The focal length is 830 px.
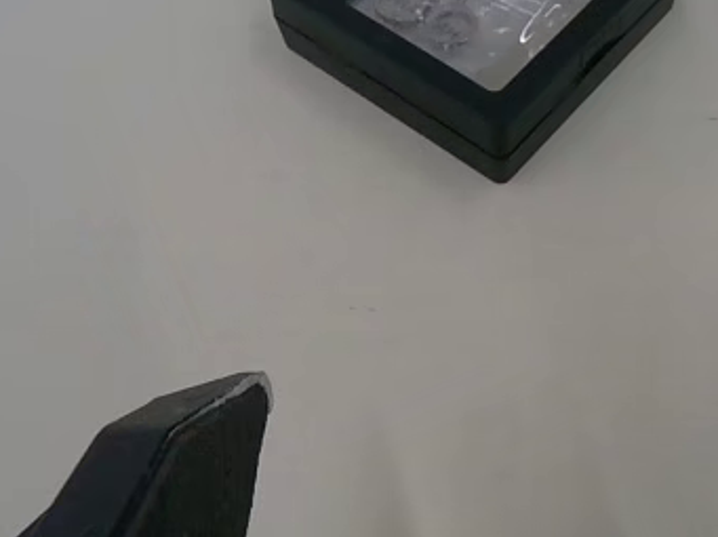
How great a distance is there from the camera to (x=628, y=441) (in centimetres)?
14.4

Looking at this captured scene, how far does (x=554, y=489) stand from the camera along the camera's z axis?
0.468ft

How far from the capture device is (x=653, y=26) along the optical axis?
192 mm

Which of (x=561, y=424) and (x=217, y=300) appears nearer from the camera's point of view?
(x=561, y=424)

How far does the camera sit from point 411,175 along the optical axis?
18.3 centimetres

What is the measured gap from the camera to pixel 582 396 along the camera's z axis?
0.492 feet

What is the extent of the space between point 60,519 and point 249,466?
0.099 feet

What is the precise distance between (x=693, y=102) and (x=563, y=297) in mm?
58

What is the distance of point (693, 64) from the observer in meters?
0.185

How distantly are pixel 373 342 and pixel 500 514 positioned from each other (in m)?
0.042

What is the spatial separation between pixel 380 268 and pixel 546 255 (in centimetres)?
3.4

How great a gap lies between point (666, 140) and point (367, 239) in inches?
2.70

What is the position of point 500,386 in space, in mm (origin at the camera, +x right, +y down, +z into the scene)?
(27, 22, 154)

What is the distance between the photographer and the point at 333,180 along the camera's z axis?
0.186 meters

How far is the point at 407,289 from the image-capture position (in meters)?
0.169

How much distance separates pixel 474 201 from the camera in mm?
177

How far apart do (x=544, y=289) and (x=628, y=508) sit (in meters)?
0.046

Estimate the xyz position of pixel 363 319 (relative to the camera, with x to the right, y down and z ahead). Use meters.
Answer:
(0.001, 0.010, 0.167)

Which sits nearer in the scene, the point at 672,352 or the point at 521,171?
the point at 672,352

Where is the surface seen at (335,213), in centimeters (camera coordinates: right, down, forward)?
(-0.4, -1.1, 18.1)
